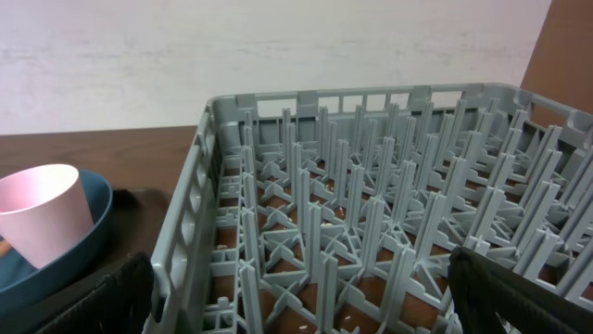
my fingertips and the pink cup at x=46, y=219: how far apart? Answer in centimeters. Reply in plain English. Distance from the fingertips to the pink cup at x=46, y=219: 26.3 centimeters.
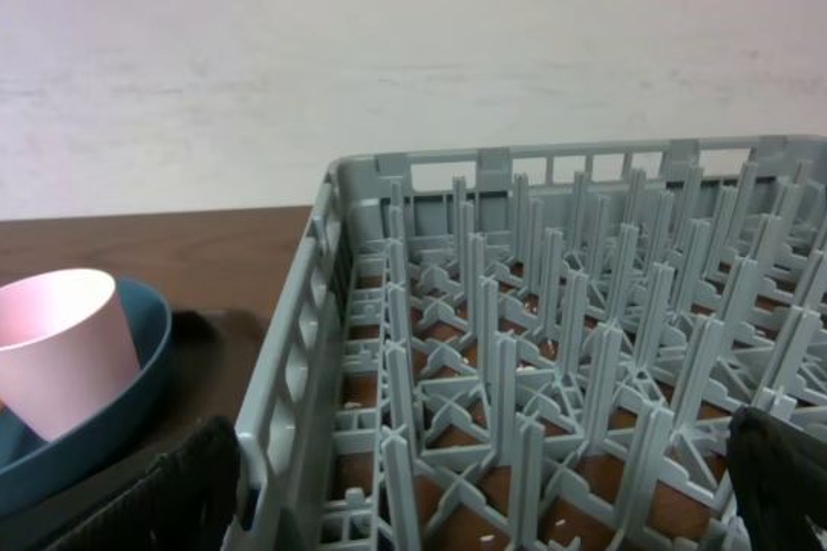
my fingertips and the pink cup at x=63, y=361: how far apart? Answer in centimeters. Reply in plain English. Distance from the fingertips to the pink cup at x=63, y=361: 26.3 centimeters.
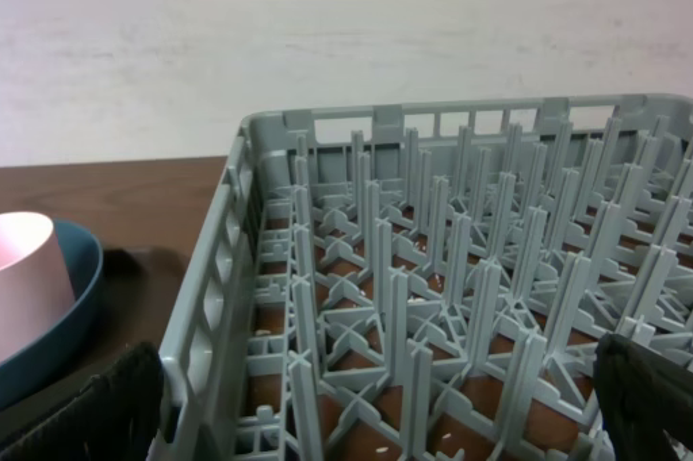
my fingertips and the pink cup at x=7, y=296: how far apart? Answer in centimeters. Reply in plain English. Distance from the fingertips to the pink cup at x=7, y=296: 26.5 centimeters.
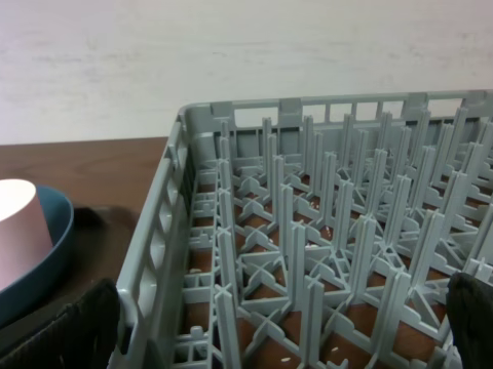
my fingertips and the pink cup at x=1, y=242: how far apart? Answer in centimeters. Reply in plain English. Distance from the fingertips to the pink cup at x=1, y=242: 26.4 centimeters.
